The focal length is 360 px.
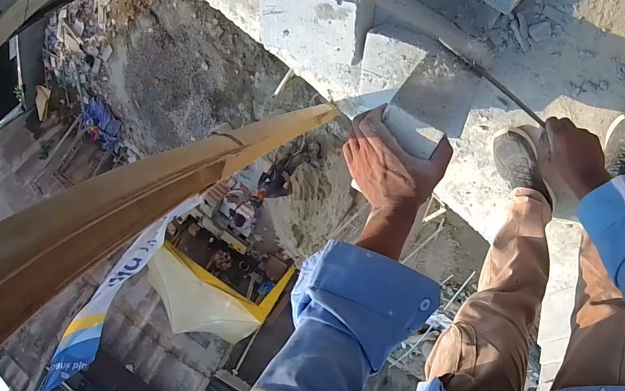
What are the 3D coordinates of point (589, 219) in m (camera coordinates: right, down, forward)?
(0.356, 0.026, 0.363)

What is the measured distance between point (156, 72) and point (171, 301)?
12.946 feet

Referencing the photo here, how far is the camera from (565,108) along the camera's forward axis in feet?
2.04

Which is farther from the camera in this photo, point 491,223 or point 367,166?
point 491,223

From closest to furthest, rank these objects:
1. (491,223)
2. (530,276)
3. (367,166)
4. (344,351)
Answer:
(344,351)
(367,166)
(530,276)
(491,223)

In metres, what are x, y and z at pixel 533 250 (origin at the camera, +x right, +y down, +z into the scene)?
(0.457, 0.111, 0.637)

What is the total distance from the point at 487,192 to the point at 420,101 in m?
0.61

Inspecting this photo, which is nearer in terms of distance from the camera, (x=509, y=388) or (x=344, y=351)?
(x=344, y=351)

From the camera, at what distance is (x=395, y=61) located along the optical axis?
0.56m

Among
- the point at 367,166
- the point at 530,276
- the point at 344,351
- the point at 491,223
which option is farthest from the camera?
the point at 491,223

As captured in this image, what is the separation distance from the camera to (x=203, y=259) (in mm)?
8555

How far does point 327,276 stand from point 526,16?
0.62 meters

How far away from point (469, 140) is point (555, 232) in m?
0.38

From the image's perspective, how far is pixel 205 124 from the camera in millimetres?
6218

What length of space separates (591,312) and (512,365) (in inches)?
6.58

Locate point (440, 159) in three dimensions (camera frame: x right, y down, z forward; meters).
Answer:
(0.153, -0.046, 0.411)

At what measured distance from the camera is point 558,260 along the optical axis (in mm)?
867

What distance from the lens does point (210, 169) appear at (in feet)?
1.17

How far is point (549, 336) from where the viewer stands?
0.84m

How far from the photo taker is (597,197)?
13.59 inches

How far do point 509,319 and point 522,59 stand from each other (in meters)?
0.53

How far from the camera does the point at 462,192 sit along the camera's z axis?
0.92m
